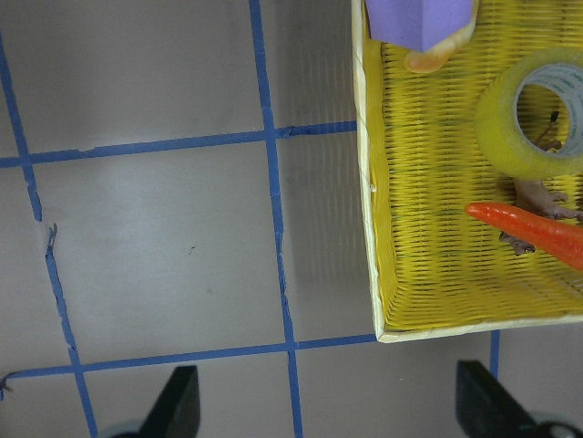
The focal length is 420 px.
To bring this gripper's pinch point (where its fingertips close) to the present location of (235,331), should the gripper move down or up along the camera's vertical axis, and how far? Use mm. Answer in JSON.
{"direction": "down", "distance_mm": 65}

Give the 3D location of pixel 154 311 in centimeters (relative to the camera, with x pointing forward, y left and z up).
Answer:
(45.8, 15.0, -9.8)

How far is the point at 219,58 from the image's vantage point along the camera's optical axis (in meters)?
0.39

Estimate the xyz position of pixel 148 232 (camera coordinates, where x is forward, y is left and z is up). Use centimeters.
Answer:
(43.5, 14.8, -1.2)

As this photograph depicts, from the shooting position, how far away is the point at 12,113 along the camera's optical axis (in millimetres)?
400

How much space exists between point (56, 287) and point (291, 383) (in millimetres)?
277

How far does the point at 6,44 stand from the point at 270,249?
1.020ft

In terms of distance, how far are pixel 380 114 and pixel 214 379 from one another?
13.38 inches

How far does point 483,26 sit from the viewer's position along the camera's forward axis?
38.5 cm

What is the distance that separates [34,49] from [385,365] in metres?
0.48

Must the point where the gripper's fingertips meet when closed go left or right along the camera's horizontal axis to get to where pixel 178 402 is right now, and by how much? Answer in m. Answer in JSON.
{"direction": "left", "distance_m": 0.045}

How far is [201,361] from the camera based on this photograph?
1.566 feet

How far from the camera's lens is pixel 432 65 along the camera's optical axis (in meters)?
0.37

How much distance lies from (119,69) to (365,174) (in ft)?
0.81

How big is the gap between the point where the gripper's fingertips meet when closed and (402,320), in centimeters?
26.0

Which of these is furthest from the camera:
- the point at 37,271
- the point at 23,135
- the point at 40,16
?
the point at 37,271

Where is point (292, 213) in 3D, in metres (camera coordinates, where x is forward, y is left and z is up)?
(0.434, 0.000, 0.008)

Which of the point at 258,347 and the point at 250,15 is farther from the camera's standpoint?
the point at 258,347

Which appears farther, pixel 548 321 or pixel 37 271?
pixel 37 271

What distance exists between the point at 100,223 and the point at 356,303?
0.924 ft

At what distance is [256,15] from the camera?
0.38 m

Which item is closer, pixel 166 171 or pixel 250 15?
pixel 250 15

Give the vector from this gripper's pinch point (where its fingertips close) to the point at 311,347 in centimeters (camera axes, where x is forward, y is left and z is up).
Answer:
(31.5, -0.9, -8.4)

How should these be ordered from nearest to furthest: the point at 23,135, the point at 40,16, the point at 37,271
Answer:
1. the point at 40,16
2. the point at 23,135
3. the point at 37,271

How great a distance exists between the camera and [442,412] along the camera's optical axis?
505 millimetres

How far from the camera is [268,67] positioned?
39.6 centimetres

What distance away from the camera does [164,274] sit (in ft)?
1.47
